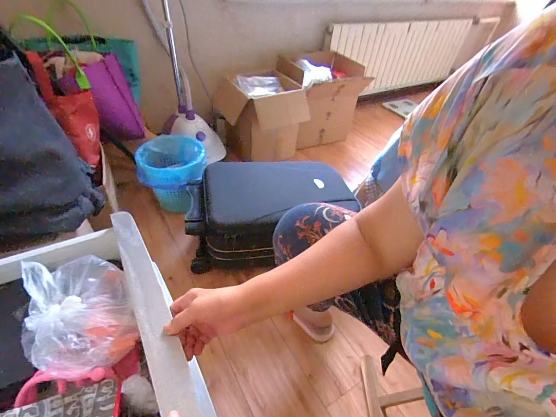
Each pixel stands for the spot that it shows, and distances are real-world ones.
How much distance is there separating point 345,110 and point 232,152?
671mm

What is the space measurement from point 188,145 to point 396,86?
5.948 ft

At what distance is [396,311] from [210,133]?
1.150 metres

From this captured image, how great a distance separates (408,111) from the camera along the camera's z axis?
2.132 metres

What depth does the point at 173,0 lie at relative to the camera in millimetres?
1146

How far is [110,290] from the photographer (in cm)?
44.3

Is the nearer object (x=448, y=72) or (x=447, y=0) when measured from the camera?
(x=447, y=0)

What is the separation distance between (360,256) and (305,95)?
113.4 cm

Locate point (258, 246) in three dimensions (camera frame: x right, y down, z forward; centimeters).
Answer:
(-6.2, 11.9, 87.2)

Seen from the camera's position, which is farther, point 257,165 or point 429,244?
point 257,165

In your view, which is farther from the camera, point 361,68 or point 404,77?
point 404,77

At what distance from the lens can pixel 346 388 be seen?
2.404ft

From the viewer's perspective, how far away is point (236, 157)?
1512 millimetres

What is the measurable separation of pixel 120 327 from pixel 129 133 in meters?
0.939

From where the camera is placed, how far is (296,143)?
61.59 inches

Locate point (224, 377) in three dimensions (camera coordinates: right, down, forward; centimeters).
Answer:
(-14.4, 45.1, 72.8)

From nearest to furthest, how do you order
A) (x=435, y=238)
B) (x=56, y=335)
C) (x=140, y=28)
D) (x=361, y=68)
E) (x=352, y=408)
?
(x=435, y=238) → (x=56, y=335) → (x=352, y=408) → (x=140, y=28) → (x=361, y=68)

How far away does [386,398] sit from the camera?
67.5cm

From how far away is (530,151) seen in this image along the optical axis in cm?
19.6

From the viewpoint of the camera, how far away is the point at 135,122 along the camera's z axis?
113.7 centimetres

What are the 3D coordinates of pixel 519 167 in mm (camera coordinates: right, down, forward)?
(169, -29, 203)

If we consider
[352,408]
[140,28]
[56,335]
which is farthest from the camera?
[140,28]

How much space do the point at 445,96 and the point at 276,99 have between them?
112.3cm
